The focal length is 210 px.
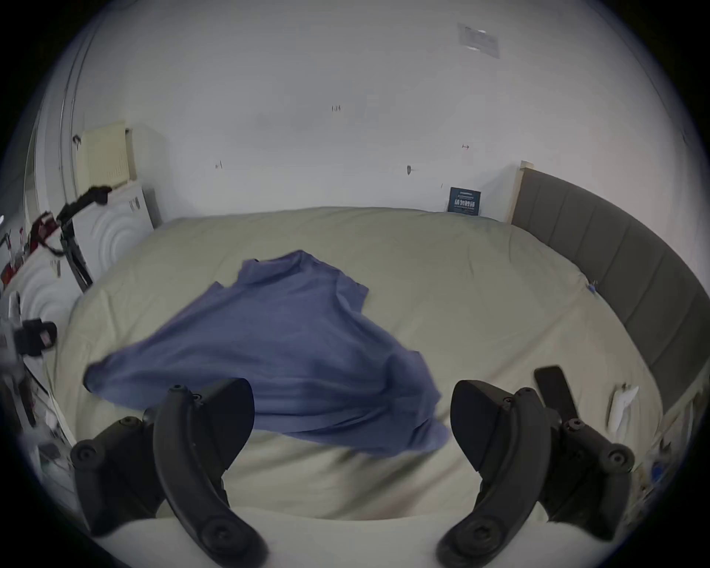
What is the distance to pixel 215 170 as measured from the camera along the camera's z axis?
0.854m

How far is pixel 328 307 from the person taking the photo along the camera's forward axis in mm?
360

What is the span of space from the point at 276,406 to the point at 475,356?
11.86 inches

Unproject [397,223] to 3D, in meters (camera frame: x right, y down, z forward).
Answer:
(0.153, -0.220, 0.730)

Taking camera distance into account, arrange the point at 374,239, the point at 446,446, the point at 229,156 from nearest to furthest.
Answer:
the point at 446,446
the point at 374,239
the point at 229,156

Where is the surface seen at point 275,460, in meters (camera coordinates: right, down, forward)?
(-0.093, 0.205, 0.177)

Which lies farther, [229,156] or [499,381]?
[229,156]

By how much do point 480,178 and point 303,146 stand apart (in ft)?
2.854

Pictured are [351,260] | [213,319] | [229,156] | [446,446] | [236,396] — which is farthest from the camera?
[229,156]

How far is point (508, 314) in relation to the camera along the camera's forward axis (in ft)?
1.159

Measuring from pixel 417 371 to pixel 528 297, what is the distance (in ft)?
1.187

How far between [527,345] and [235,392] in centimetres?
43.1

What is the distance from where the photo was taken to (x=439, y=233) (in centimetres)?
66.8

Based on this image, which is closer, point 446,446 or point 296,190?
point 446,446

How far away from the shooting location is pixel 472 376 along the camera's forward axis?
0.262 m

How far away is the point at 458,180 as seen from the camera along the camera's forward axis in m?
0.869

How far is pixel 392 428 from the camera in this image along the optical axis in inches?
8.14

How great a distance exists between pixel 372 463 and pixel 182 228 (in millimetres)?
1166

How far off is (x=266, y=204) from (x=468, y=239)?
3.106ft

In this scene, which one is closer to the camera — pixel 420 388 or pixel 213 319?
pixel 420 388

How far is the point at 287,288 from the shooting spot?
39.9 cm

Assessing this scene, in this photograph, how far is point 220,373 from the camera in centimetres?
25.2

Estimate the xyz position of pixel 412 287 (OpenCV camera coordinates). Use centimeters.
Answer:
(12.0, 0.7, 42.7)
